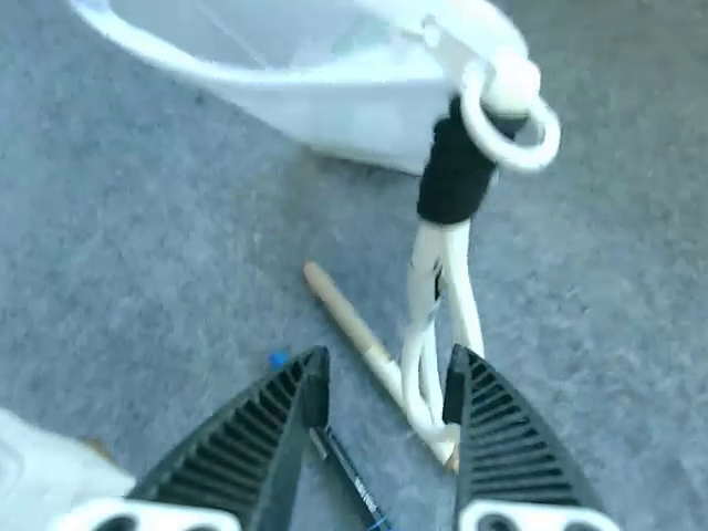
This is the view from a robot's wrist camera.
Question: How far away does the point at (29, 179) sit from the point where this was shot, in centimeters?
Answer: Roughly 33.4 centimeters from the viewpoint.

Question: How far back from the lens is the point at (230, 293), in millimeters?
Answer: Approximately 280 millimeters.

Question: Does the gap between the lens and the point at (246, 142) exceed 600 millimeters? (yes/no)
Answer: no

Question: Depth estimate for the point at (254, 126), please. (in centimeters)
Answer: The camera is 34.5 centimeters from the point at (254, 126).

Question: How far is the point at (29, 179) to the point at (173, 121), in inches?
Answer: ~4.0 inches

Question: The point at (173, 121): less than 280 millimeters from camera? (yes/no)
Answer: no

